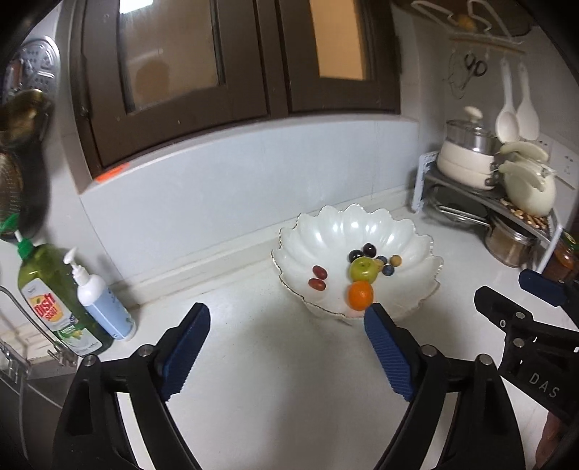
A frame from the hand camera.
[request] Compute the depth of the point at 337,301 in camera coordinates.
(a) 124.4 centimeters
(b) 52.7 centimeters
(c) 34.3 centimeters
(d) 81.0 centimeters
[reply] (c) 34.3 centimeters
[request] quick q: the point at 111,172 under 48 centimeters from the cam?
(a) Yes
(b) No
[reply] (a) Yes
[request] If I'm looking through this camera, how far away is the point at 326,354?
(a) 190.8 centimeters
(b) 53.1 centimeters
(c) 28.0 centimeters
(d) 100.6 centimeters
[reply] (c) 28.0 centimeters
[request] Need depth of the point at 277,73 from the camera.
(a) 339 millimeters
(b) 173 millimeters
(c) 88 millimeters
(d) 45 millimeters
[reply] (a) 339 millimeters
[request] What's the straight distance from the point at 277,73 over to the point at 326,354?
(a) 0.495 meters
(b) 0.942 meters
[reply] (a) 0.495 meters
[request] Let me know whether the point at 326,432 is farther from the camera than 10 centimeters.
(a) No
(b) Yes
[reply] (b) Yes
